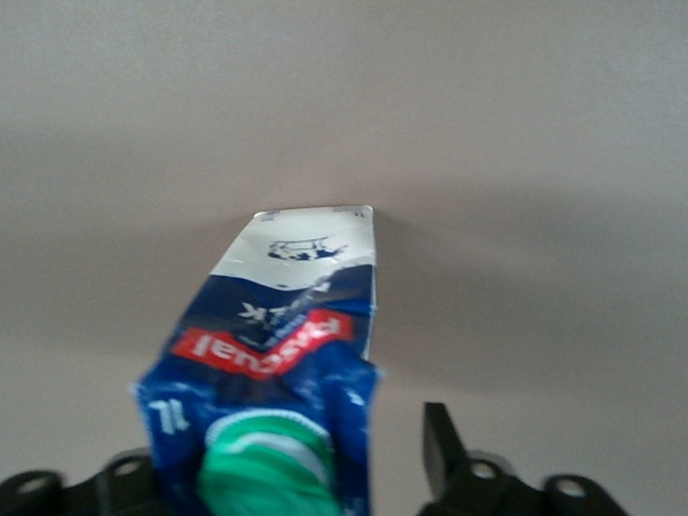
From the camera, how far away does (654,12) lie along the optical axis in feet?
0.771

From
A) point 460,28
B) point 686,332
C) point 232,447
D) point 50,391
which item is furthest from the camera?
point 50,391

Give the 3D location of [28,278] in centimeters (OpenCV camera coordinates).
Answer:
(-21.4, 1.4, 30.2)

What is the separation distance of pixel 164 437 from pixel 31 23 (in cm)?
26.3

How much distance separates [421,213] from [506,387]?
0.142 metres

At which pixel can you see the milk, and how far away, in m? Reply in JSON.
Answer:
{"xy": [283, 360], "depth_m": 0.121}

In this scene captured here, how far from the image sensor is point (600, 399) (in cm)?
31.1

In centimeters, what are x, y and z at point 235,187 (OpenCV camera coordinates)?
(-6.7, -4.4, 27.5)

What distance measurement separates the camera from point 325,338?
4.80 inches

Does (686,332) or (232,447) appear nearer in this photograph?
(232,447)

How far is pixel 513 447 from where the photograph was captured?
32.7cm

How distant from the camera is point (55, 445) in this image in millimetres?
346

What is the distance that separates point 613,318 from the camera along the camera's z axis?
0.957 ft

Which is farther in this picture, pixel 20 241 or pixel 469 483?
pixel 20 241

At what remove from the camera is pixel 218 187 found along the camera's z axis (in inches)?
10.86

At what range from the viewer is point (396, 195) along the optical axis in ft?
0.894

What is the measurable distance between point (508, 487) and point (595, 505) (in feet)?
0.061

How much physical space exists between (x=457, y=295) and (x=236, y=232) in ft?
0.491
